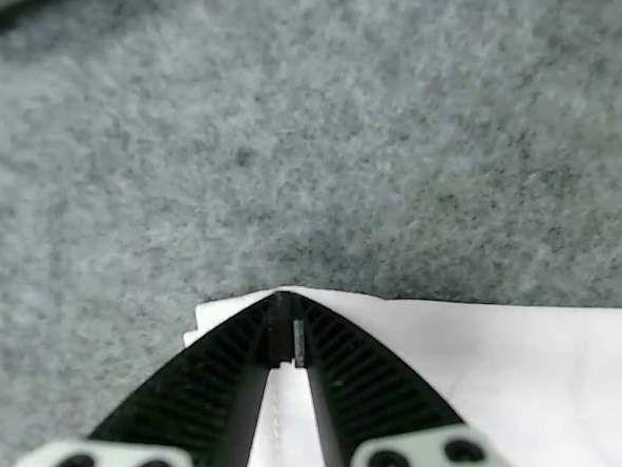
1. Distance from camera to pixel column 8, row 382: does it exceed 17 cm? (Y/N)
N.
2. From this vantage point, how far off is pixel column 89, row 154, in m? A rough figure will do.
0.11 m.
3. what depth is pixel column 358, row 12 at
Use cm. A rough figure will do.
10 cm.
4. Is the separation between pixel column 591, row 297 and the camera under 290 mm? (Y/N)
Y.
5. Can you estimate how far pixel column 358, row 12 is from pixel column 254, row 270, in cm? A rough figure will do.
6 cm.
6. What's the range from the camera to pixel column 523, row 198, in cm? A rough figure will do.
11 cm.
